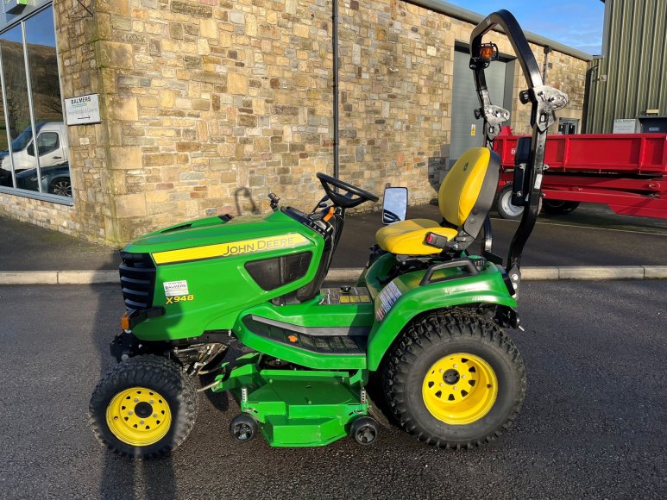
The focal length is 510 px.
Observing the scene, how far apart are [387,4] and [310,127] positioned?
3358 millimetres

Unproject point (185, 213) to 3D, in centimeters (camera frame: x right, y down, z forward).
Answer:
(-228, -57, 790)

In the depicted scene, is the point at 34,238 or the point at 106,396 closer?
the point at 106,396

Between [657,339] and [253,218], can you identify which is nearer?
[253,218]

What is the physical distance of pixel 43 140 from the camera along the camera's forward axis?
9219 mm

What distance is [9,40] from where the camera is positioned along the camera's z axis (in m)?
9.66

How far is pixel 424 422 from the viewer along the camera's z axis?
2.67 meters

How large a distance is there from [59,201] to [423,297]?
26.5ft

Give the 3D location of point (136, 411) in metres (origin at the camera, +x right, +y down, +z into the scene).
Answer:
(-1.01, 0.83, 2.64)

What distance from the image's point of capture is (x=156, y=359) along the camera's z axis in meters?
2.67

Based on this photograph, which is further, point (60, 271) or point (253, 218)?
point (60, 271)

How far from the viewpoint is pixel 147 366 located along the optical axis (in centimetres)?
260

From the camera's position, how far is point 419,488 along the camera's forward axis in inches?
95.9

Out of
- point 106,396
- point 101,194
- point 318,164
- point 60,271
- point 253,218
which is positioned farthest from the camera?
point 318,164

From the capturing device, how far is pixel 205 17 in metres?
7.65

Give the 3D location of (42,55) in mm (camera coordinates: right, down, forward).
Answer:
(-4871, -3259, 8578)

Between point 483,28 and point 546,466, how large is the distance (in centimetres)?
265

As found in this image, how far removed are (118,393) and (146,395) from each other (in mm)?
133

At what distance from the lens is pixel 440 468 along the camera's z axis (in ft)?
8.48

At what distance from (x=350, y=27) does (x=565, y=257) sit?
593cm

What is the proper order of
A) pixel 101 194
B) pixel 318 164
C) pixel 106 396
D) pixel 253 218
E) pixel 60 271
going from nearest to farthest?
pixel 106 396
pixel 253 218
pixel 60 271
pixel 101 194
pixel 318 164

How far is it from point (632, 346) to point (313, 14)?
296 inches

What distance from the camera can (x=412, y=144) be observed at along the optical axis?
11656mm
